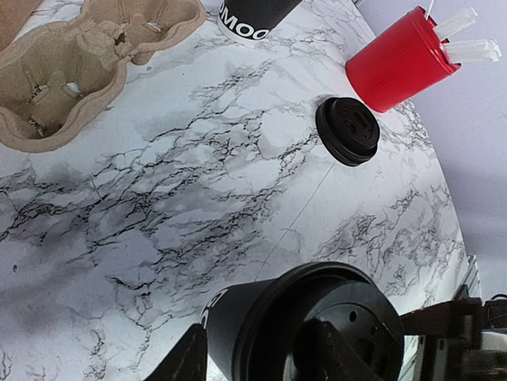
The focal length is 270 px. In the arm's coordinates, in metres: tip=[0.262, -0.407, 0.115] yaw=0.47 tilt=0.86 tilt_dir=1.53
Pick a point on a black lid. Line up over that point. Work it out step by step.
Black lid: at (347, 126)
Where the gripper would land: (260, 335)
Error right in the image ≈ 0.161 m
Error up in the image ≈ 0.181 m
Image right, in the arm's axes = (cos(yaw), sin(yaw)) = (cos(0.47), sin(0.47)) = (0.892, 0.453)
Image up, in the arm's axes = (-sin(yaw), cos(yaw)) = (-0.453, 0.892)
Move = error right × image right + error up × image up = 0.161 × (0.892, 0.453) + 0.181 × (-0.453, 0.892) = (0.062, 0.234) m
New position = tip + move = (0.262, -0.407) + (0.062, 0.234) = (0.324, -0.173) m
Length of the move = √(0.062² + 0.234²) = 0.242 m
Lined up before moving (within 0.02 m)? 0.242 ≥ 0.02, so no
